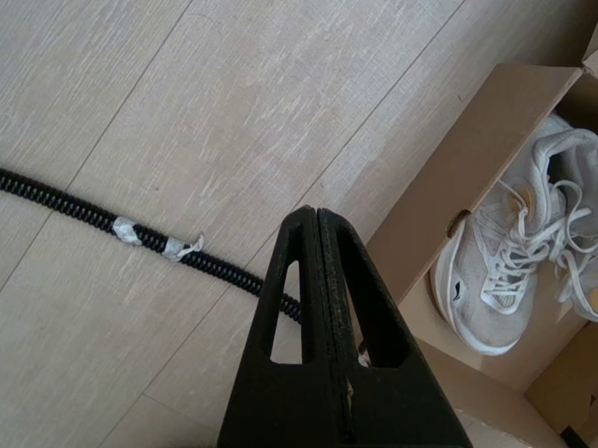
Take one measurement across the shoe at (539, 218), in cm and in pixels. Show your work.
Real span ≈ 23.8 cm
Edges: (452, 326), (597, 148)
Span in pixels = √((597 − 452)² + (326 − 148)²) = 230 px
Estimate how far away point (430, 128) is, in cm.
49.7
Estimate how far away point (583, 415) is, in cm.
55.7
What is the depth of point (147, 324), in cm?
55.4
